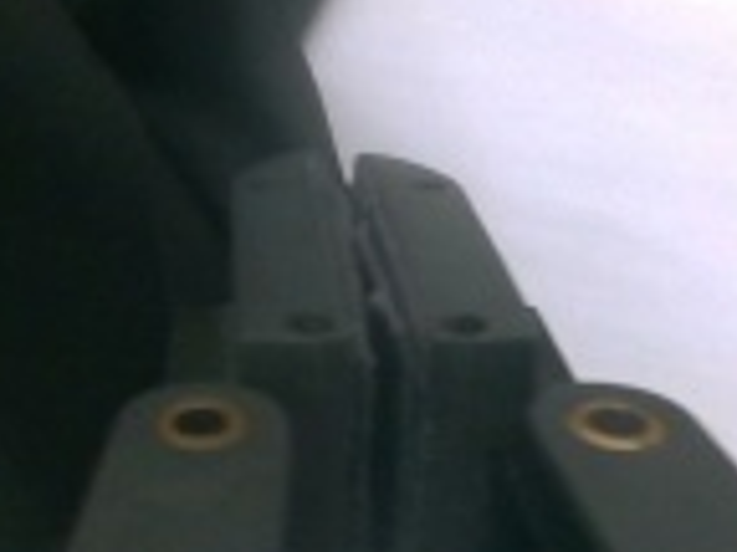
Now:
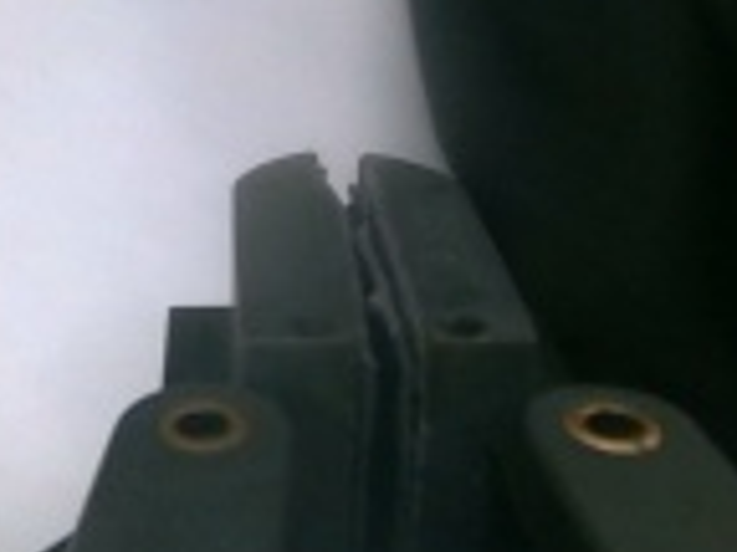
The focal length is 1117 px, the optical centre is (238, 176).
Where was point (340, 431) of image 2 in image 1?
on the gripper
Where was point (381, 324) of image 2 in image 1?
on the gripper
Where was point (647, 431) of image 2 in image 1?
on the gripper
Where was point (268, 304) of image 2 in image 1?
on the gripper
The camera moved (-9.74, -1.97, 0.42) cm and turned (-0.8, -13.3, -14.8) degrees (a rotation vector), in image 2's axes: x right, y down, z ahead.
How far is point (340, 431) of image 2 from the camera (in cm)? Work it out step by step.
In image 1: it moves with the camera, so can't triangulate
Depth ~ 8.4 cm
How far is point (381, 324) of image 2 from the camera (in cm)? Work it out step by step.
In image 1: it moves with the camera, so can't triangulate
Depth ~ 9.1 cm
